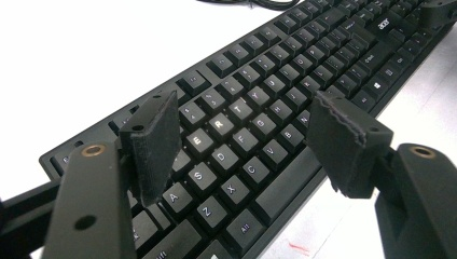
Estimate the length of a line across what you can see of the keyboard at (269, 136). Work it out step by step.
Actual size ≈ 13.2 cm
Edge pixels: (218, 51), (307, 199)
Size in the image = √((307 - 218)² + (199 - 51)²) = 173 px
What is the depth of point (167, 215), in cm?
13.3
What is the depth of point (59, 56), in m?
0.195
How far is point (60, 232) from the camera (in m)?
0.049
